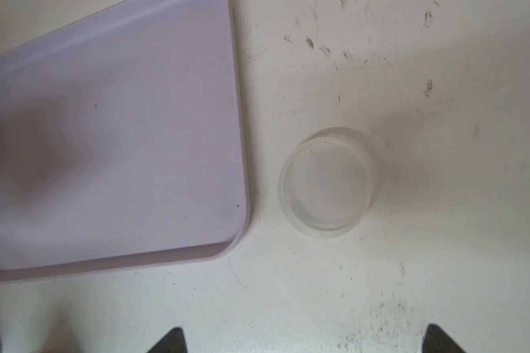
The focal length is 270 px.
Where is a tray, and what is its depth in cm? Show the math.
Pixel: (110, 164)
Edge pixels: (87, 17), (114, 268)
Apparent size = sqrt((114 - 87)**2 + (268 - 17)**2) = 252 px
Physical size ~ 23.0 cm
Depth = focal length * physical size / apparent size = 270 * 23.0 / 252 = 24.6 cm
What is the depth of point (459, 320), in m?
0.16
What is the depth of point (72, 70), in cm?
27.0
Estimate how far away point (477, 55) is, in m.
0.17
